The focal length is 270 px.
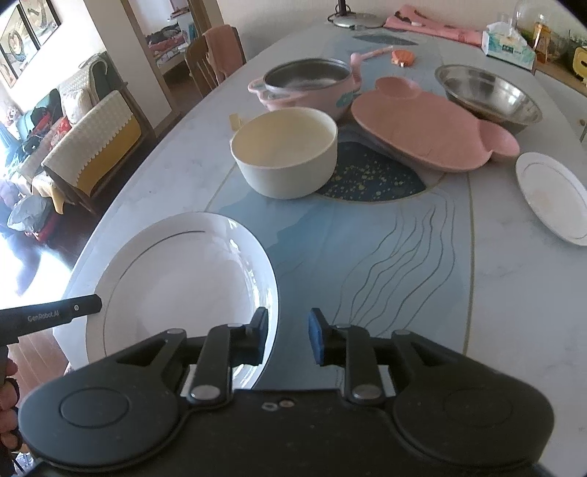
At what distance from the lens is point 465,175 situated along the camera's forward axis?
0.269 m

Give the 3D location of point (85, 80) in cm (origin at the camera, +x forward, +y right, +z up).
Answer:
(119.4, -137.8, 115.7)

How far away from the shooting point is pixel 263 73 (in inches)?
19.90

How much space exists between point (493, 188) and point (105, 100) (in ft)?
6.583

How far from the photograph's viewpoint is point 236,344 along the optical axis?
90 millimetres

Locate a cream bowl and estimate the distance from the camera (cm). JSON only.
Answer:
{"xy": [286, 150], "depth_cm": 31.3}

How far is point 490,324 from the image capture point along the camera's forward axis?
0.183 meters

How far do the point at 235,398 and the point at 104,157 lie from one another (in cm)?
196.4

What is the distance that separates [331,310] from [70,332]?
32.3cm

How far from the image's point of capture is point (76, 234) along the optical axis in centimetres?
153.2

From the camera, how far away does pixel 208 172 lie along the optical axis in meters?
0.347

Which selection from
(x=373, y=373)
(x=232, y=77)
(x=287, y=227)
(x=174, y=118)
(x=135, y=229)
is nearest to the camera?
(x=373, y=373)

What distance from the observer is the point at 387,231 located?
251 millimetres

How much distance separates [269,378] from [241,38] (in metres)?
1.431

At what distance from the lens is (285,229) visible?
27.4 centimetres

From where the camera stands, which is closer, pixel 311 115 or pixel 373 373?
pixel 373 373

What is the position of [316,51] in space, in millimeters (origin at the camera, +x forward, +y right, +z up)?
(543, 69, 489)

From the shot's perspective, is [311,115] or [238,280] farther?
[311,115]
